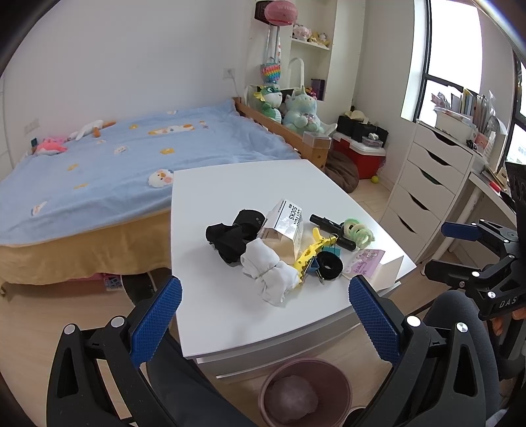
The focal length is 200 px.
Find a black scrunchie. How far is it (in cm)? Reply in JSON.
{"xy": [330, 264], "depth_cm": 24.1}
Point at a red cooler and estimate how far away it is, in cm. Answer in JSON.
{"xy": [365, 154], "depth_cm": 140.0}
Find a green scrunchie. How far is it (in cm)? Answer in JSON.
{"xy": [358, 230], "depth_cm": 27.0}
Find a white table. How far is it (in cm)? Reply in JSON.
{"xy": [230, 184], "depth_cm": 38.9}
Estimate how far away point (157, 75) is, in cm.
100.1
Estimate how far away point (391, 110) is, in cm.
126.5
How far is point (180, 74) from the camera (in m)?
1.069
